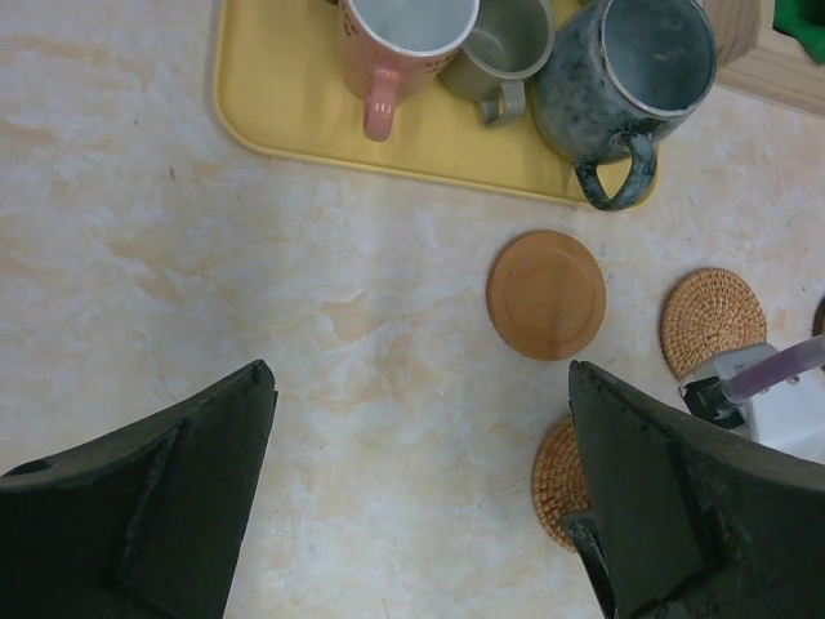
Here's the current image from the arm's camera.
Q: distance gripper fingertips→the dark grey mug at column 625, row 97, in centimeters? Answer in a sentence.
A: The dark grey mug at column 625, row 97 sits 21.5 cm from the gripper's fingertips.
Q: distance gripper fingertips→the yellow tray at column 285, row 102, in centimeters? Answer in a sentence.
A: The yellow tray at column 285, row 102 sits 23.2 cm from the gripper's fingertips.
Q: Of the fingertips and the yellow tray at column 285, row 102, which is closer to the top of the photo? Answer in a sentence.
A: The yellow tray at column 285, row 102 is nearer the top of the photo than the fingertips.
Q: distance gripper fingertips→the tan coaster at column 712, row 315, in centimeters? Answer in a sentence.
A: The tan coaster at column 712, row 315 sits 32.5 cm from the gripper's fingertips.
